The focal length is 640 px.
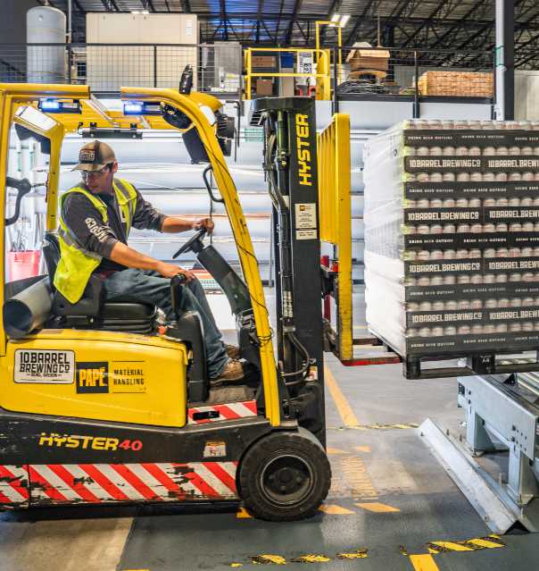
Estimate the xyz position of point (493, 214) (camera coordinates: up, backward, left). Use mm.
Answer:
(418, -3730, -1313)

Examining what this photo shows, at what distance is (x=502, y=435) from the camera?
4230mm

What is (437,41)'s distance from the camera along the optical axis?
2430cm

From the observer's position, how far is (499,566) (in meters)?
3.38

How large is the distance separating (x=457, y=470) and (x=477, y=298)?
148 centimetres

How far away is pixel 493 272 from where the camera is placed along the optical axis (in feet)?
12.3

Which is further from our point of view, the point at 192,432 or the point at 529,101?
the point at 529,101

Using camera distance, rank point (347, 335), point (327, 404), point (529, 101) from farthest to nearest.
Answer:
point (529, 101) → point (327, 404) → point (347, 335)

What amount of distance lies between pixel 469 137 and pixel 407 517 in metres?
2.33

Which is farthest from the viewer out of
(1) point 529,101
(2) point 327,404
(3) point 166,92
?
(1) point 529,101

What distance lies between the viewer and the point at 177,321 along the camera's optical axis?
12.5 feet

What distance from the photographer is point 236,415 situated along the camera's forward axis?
3801 millimetres

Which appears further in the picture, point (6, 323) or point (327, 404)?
point (327, 404)

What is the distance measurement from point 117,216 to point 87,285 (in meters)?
0.54

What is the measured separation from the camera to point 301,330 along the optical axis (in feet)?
13.3

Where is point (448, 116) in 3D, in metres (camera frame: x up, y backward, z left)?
(3.56, -13.47, -3.78)

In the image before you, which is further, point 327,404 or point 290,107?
point 327,404

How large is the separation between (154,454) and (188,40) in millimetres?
10500

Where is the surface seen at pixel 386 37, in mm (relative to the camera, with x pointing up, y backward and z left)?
(9128, -23453, -4318)

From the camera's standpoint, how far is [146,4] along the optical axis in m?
19.6

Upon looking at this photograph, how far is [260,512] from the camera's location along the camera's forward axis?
12.4ft

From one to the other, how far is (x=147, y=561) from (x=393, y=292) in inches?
81.7

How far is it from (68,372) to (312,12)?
19796mm
